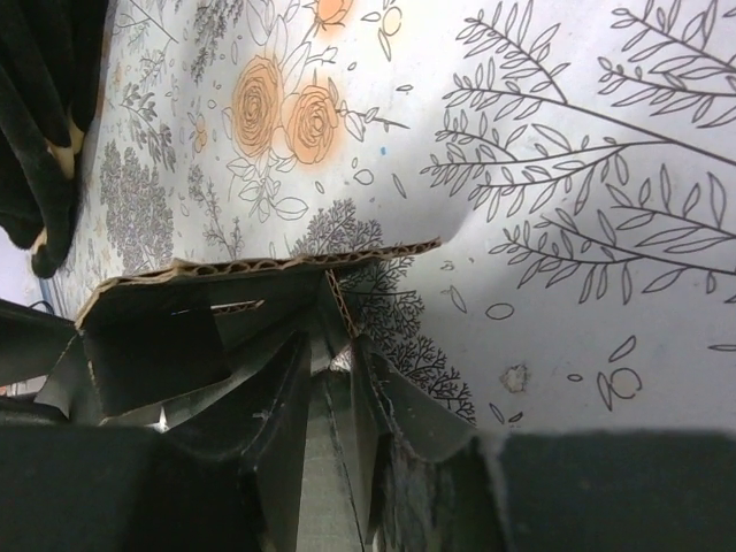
Out of the spot at pixel (236, 30) and the spot at pixel (87, 230), which is closer in? -> The spot at pixel (236, 30).
Compare the spot at pixel (153, 511) with the spot at pixel (230, 75): which one is closer to the camera? -> The spot at pixel (153, 511).
Give me the depth of the spot at pixel (235, 319). Round it. -> 15 cm.
What is the depth value of the spot at pixel (423, 446)? Round it. -> 4 cm.
how far apart the spot at pixel (230, 75) and the spot at pixel (68, 238)
Round it. -> 32 cm.
Next, the distance between the spot at pixel (87, 230) and the spot at pixel (423, 446). Round it. -> 44 cm.
dist the spot at pixel (235, 319) to the spot at pixel (153, 511)? Round it. -> 12 cm.
Estimate the distance between the camera and the spot at pixel (68, 238). Round it. -> 44 cm.
